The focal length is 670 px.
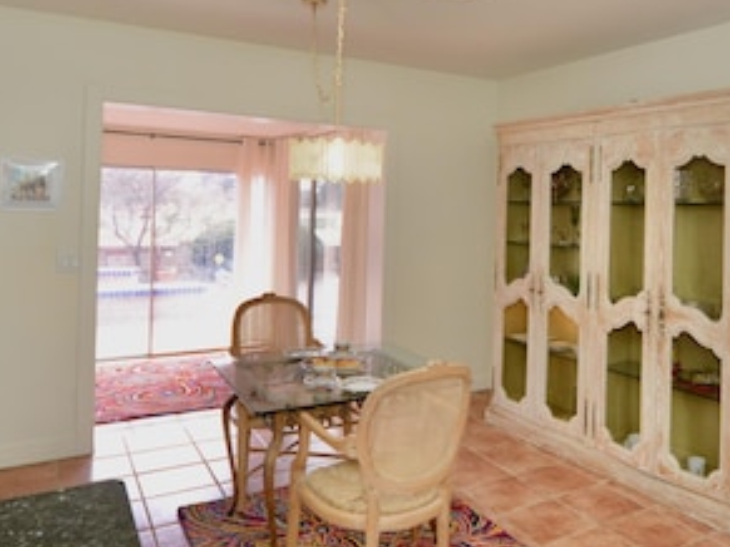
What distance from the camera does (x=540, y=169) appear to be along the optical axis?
4.20 meters

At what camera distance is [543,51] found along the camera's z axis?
430 centimetres

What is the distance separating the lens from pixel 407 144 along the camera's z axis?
16.1 ft

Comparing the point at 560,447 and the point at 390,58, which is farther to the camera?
the point at 390,58

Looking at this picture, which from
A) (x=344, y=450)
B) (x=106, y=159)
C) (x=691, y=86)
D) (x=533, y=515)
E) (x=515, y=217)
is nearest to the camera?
(x=344, y=450)

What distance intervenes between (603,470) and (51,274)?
10.9 ft

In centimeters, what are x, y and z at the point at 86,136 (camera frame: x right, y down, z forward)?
(-154, -74, 395)

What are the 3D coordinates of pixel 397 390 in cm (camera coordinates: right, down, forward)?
(11, 39, 219)

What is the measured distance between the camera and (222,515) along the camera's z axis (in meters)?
3.18

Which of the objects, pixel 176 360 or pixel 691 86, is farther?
pixel 176 360

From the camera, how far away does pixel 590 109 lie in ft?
13.3

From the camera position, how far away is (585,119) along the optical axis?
3826mm

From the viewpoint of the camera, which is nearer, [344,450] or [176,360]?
[344,450]

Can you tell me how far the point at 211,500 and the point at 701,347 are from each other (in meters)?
2.58

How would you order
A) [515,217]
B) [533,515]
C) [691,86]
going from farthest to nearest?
[515,217]
[691,86]
[533,515]

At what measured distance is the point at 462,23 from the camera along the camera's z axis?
3.77 m

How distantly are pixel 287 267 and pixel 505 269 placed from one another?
118 inches

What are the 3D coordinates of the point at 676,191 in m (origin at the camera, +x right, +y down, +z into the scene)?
(1.56, -0.39, 3.34)

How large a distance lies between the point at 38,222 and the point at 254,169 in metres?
3.51

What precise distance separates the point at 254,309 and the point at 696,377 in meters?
2.40

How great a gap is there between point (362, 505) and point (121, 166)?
529 centimetres

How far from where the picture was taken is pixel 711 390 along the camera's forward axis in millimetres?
3176

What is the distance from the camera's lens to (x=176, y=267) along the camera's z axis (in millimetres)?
7208
